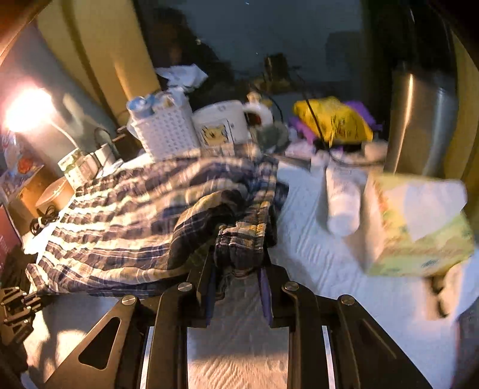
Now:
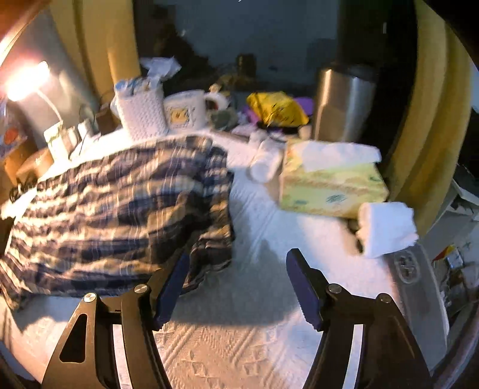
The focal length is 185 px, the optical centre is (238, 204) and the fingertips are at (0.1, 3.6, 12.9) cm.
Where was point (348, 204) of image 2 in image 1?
[439, 265]
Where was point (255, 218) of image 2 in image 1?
[339, 288]
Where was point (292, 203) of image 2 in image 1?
[385, 270]
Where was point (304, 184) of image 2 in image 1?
[404, 253]
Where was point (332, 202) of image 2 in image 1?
[426, 266]
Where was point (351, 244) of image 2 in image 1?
[433, 307]
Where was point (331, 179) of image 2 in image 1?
[434, 244]
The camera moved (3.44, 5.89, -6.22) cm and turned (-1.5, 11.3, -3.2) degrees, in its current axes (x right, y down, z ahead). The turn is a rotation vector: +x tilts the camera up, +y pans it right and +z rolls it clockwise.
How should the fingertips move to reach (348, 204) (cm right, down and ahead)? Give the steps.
Same point in image 1: (439, 265)
Lens distortion: too large to triangulate
Estimated depth ≈ 17.1 cm
Right of the camera ≈ 11.6 cm
Down from the camera ≈ 0.0 cm
Offset = (right, down, depth) - fingertips = (11.6, 0.0, 17.1) - (0.1, 3.6, 12.9) = (11.5, -3.6, 4.2) cm
Would the fingertips close on that exact spot? no
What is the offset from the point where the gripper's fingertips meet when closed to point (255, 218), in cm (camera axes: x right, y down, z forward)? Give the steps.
Same point in image 1: (339, 288)
Lens distortion: too large to triangulate
Estimated depth ≈ 20.1 cm
Right of the camera = (x - centre x) × depth / focal length = (255 - 238) × 20.1 / 185 = 1.8 cm
Down from the camera = (y - centre y) × depth / focal length = (218 - 204) × 20.1 / 185 = 1.5 cm
Offset = (right, down, depth) - fingertips = (1.8, 1.5, 20.1) - (0.1, 3.6, 12.9) = (1.7, -2.1, 7.2) cm
Would the fingertips close on that exact spot? no
